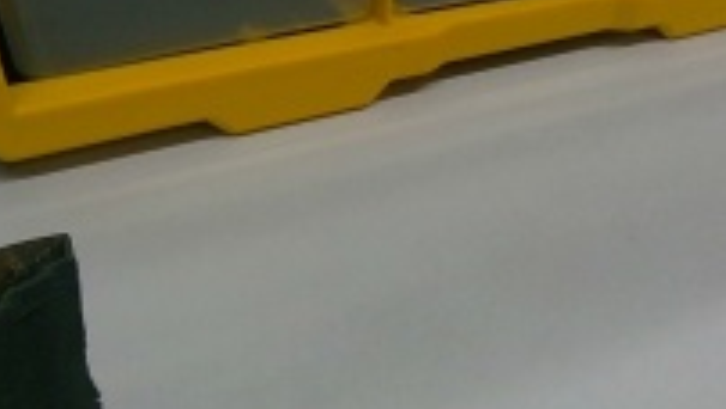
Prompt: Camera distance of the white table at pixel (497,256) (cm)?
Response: Approx. 21.2 cm

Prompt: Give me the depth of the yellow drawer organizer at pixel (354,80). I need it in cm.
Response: Approx. 26.1 cm

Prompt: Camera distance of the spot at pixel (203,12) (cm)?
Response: Approx. 24.0 cm

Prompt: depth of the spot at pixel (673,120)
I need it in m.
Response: Approx. 0.272 m

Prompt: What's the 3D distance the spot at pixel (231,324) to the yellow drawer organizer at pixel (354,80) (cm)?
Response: Approx. 10.5 cm

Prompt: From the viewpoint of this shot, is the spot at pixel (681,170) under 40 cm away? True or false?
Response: True

